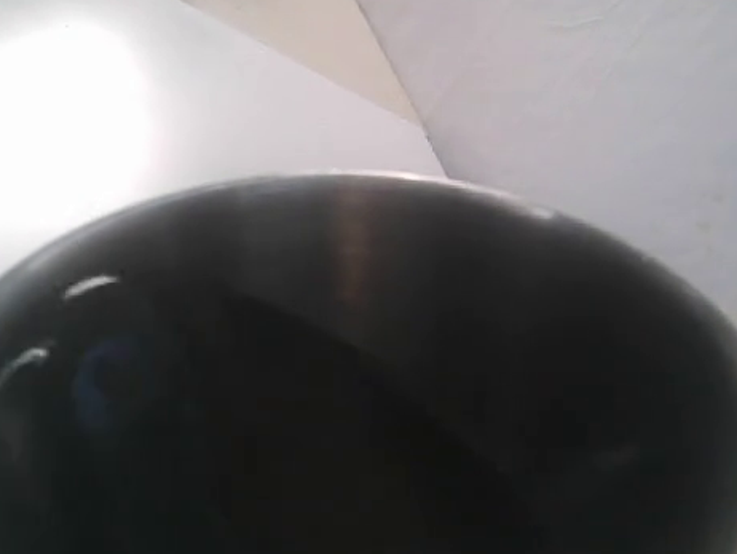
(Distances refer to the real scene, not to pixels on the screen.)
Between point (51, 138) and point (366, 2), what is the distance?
133.4 centimetres

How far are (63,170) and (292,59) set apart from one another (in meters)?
0.66

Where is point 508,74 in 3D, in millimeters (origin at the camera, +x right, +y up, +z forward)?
(200, 292, 1138)

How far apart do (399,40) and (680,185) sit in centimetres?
88.1

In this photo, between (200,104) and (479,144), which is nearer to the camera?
(200,104)

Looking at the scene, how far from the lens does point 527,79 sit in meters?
1.09

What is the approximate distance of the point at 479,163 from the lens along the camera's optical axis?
1109 millimetres

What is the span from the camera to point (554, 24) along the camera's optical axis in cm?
107.8

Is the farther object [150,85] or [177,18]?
[177,18]

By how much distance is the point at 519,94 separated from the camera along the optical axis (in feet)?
3.57

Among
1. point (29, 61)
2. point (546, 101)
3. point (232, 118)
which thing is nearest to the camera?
point (29, 61)

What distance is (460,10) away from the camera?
1347mm

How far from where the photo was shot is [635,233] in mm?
798

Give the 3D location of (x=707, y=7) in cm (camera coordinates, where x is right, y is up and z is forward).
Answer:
(35.3, 28.2, 83.9)

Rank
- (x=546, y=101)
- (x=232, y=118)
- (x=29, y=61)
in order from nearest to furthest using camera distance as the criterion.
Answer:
(x=29, y=61) → (x=232, y=118) → (x=546, y=101)

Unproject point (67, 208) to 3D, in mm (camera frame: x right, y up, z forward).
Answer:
(-199, 45, 513)

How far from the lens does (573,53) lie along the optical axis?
1.02 m

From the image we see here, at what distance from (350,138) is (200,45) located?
21.7 centimetres

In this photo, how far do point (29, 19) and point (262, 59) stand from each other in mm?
383

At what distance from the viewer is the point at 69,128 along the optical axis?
23.58 inches

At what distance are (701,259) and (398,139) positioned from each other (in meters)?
0.52

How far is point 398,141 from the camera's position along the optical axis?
1123 mm

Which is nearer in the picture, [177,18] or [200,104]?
[200,104]
